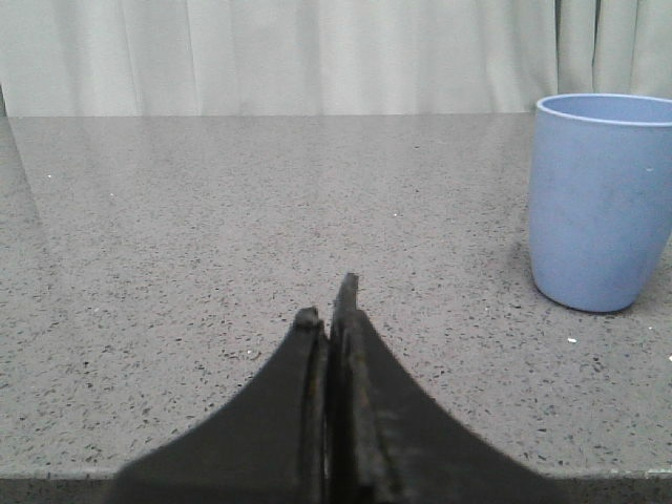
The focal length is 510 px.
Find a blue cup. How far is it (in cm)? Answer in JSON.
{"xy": [601, 179], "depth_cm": 24.3}
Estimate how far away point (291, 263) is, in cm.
33.8
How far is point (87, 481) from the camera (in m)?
0.188
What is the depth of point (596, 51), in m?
0.734
